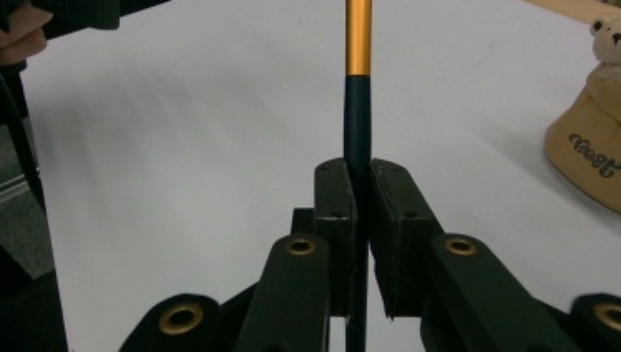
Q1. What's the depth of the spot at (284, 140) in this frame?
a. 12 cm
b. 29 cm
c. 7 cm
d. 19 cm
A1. b. 29 cm

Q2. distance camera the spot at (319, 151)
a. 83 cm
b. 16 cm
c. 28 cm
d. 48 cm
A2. c. 28 cm

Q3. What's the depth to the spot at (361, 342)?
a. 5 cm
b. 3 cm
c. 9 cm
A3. c. 9 cm

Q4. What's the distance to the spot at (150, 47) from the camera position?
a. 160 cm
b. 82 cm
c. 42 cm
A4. c. 42 cm

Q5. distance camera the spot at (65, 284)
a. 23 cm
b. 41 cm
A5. a. 23 cm

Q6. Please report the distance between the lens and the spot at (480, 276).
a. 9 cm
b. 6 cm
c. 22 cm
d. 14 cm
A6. b. 6 cm

